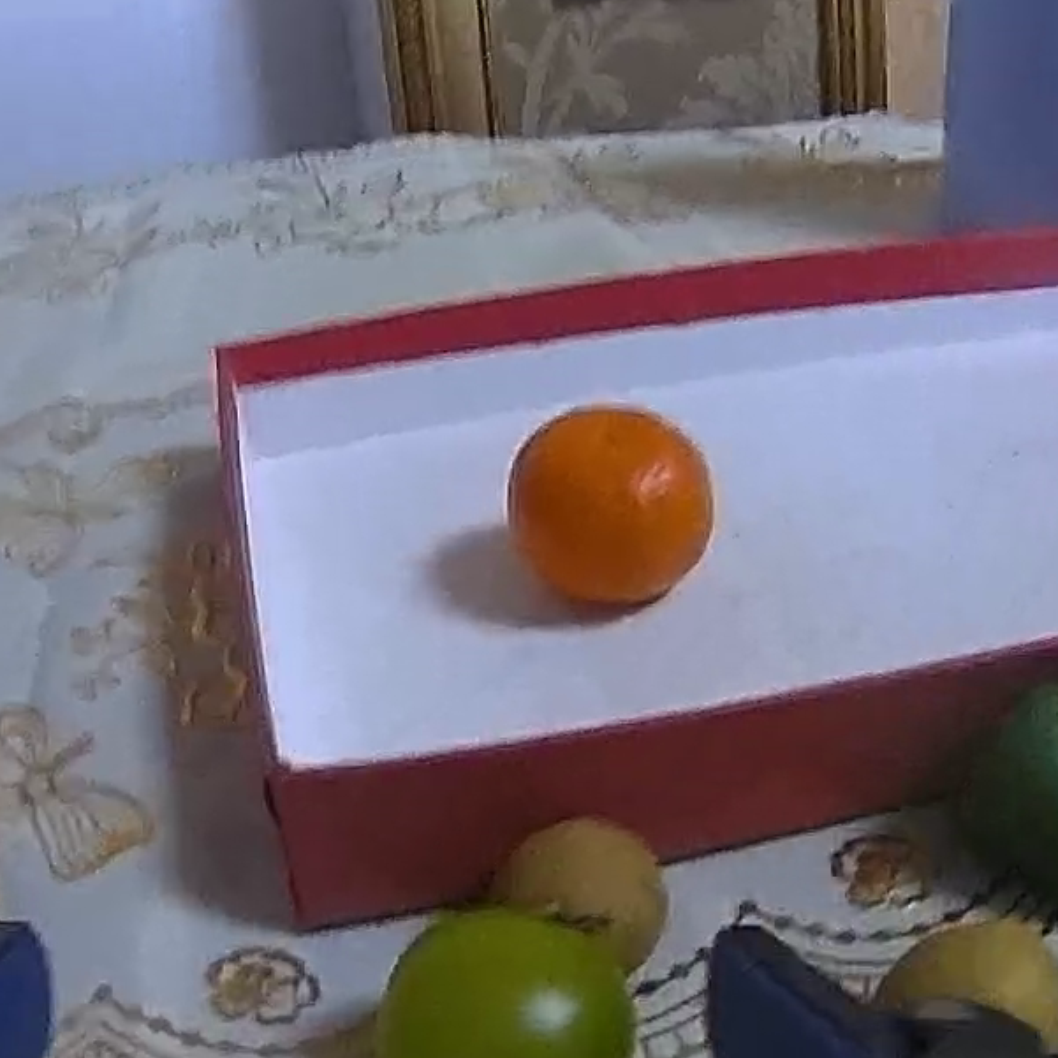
From the camera's view, relative to the smaller mandarin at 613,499, the shallow red box at 955,516 is on the right.
In this photo, the way the shallow red box at 955,516 must go, left or right, to reach the green tomato at 506,1023 is left.
the green tomato at 506,1023 is the destination; in depth from the camera, the shallow red box at 955,516 goes closer
the green tomato at 506,1023 is the destination; in depth from the camera, the smaller mandarin goes closer
